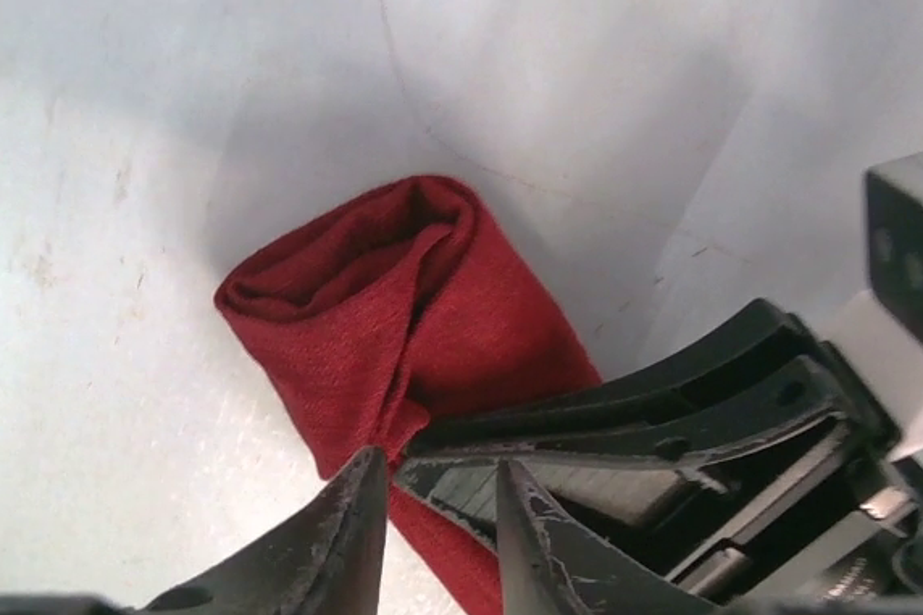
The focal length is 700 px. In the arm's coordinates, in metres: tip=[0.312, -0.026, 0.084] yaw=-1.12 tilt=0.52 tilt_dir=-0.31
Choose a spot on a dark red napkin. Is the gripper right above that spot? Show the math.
Dark red napkin: pixel (400, 326)
Going straight down, the gripper lands at: (378, 382)
Offset right in the image ≈ 0.007 m
Offset up in the image ≈ 0.014 m
Image right, in the arm's axes = (cos(yaw), sin(yaw)) = (cos(-1.12), sin(-1.12)) = (0.436, -0.900)
Image up, in the arm's axes = (-sin(yaw), cos(yaw)) = (0.900, 0.436)
Move = offset right × image right + offset up × image up = 0.007 × (0.436, -0.900) + 0.014 × (0.900, 0.436) = (0.016, 0.000) m
New position = tip + move = (0.312, -0.026) + (0.016, 0.000) = (0.328, -0.026) m
Distance to move = √(0.016² + 0.000²) = 0.016 m
Lined up (within 0.02 m)? 0.016 < 0.02, so yes
